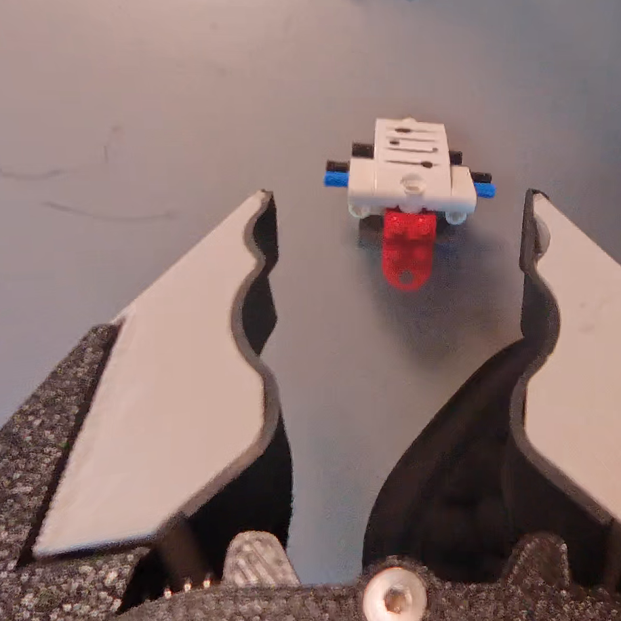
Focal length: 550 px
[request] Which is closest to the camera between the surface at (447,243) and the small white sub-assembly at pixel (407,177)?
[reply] the small white sub-assembly at pixel (407,177)
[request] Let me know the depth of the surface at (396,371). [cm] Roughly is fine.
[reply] 19cm
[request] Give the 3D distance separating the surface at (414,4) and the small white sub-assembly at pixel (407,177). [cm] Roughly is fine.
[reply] 9cm
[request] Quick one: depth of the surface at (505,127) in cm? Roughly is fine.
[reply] 19cm
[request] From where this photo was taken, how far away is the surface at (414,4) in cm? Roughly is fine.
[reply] 20cm
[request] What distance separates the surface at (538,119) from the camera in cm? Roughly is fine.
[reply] 19cm
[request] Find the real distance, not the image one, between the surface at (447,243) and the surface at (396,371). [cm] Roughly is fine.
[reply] 5cm
